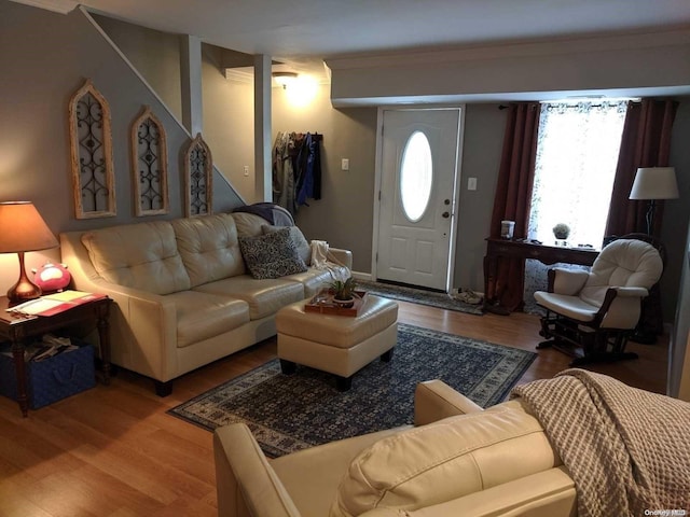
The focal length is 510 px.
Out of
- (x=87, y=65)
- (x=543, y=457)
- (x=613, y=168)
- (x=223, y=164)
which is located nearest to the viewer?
(x=543, y=457)

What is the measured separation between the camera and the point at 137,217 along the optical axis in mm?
3842

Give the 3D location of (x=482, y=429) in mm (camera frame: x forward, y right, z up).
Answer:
(1065, 290, -360)

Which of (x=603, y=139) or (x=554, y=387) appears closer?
(x=554, y=387)

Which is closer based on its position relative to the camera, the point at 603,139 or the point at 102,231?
the point at 102,231

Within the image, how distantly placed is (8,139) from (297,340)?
2.11 m

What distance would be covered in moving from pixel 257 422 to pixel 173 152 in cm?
240

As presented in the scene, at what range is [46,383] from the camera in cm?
285

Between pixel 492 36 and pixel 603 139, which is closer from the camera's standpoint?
pixel 492 36

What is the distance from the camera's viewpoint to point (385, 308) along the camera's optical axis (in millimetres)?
3367

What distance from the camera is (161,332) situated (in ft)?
9.56

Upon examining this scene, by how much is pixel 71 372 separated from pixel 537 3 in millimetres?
3463

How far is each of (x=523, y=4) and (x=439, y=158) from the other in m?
2.41

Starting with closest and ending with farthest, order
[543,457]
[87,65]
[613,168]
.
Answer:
[543,457] → [87,65] → [613,168]

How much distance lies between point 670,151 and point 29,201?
4.83 m

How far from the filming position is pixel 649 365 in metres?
3.73

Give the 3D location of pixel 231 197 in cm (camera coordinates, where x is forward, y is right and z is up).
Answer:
(471, -106, 57)

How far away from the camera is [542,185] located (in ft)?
15.8

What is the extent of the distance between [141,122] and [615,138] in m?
3.93

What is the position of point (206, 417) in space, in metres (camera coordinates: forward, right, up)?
(2.79, -0.76, -0.88)

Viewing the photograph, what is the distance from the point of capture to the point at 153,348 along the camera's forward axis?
2.96 metres

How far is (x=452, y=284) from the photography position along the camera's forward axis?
5457mm

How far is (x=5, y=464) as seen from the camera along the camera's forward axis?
92.1 inches
